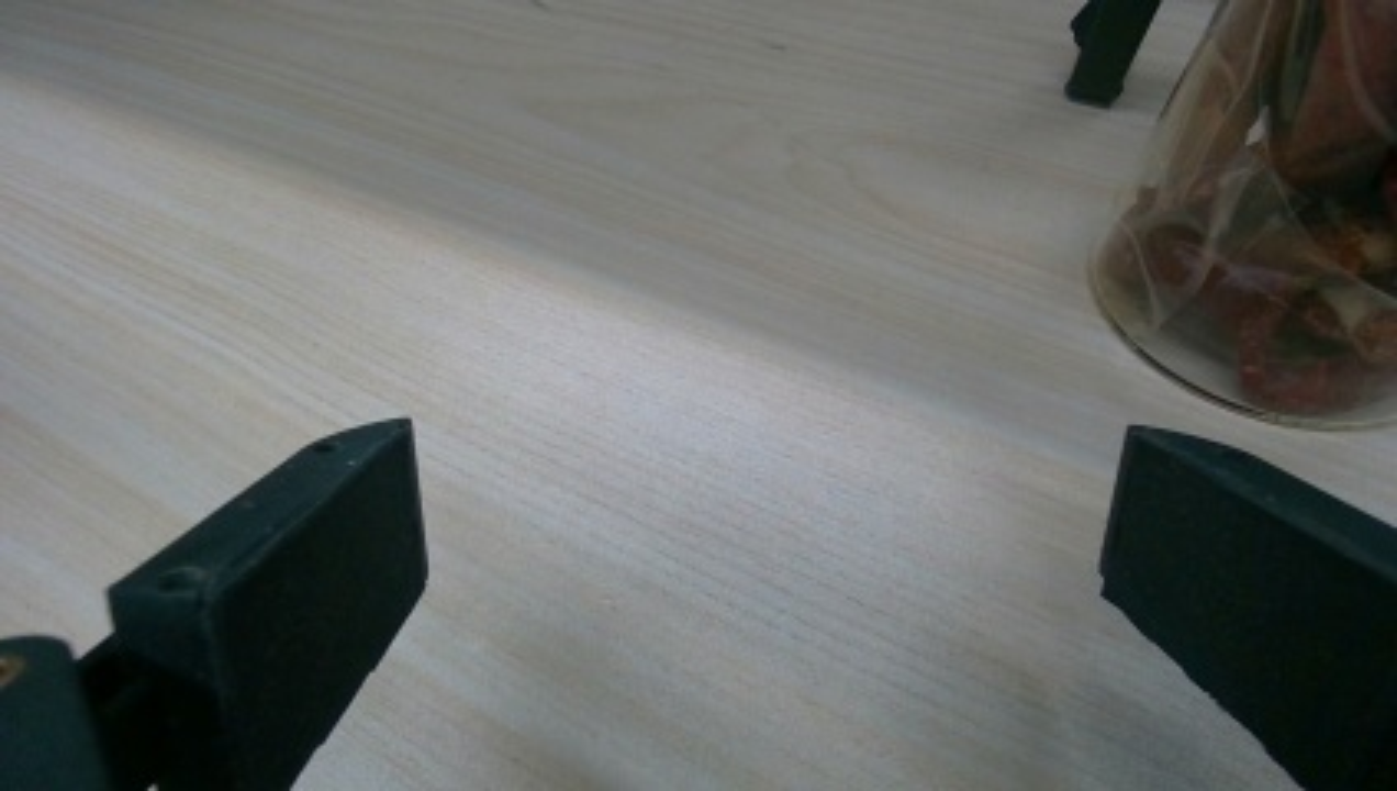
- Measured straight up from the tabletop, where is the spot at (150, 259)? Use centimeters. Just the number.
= 0.0
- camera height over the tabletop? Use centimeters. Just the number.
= 11.3
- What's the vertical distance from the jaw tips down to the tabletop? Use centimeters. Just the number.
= 1.8
